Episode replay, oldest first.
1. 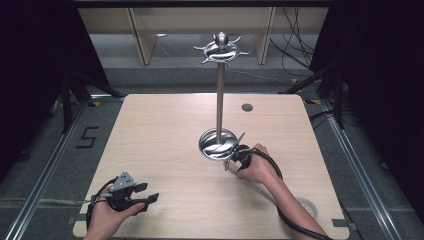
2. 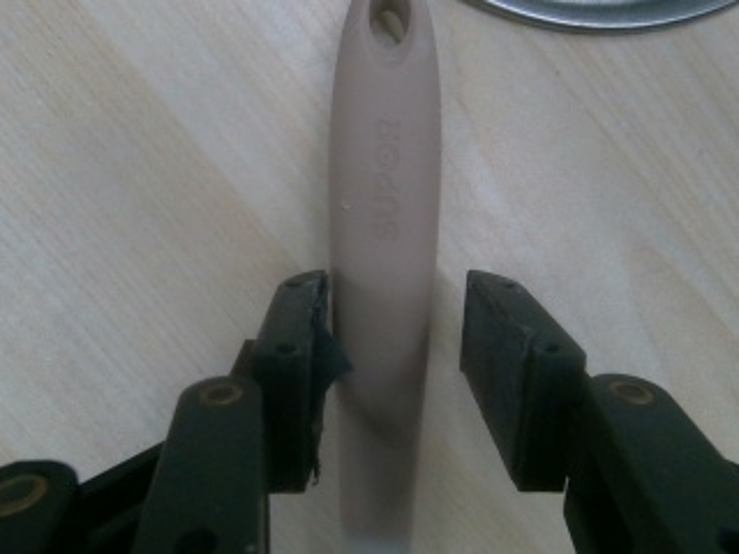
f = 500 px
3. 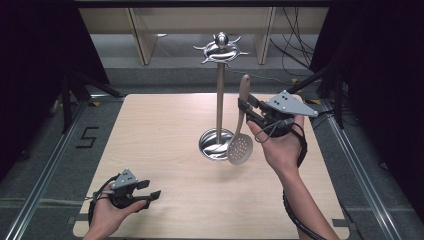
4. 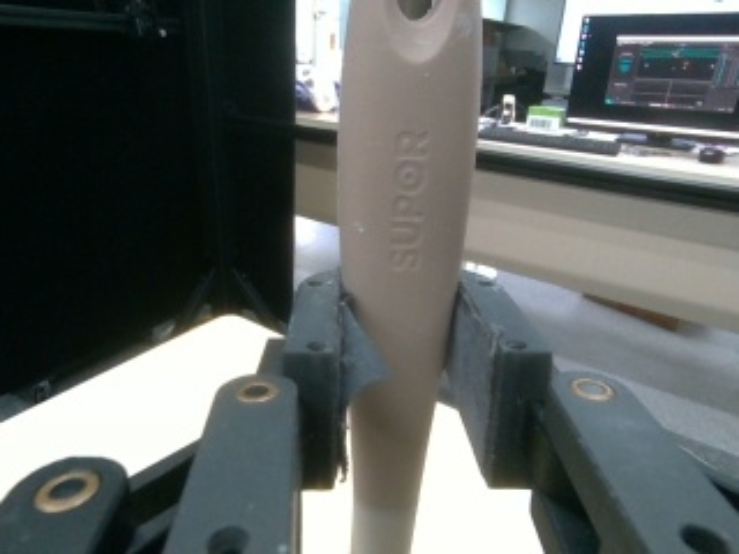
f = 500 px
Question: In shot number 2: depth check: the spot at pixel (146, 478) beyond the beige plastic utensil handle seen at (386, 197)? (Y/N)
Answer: N

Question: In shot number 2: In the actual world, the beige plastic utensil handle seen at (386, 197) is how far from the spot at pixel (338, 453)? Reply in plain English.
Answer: The distance is about 2.3 inches.

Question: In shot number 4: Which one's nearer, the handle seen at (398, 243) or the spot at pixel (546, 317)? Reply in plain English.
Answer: Going with the handle seen at (398, 243).

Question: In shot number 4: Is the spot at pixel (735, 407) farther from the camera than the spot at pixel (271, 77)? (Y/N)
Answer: Y

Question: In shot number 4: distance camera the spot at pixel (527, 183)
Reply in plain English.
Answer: The spot at pixel (527, 183) sits about 64.2 inches away.

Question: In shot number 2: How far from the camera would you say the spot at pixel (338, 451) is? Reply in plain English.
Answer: I'd say 4.4 inches.

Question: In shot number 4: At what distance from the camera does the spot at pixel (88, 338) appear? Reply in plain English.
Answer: Roughly 56.6 inches.

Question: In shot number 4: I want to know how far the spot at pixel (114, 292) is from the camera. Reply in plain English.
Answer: About 57.6 inches from the camera.

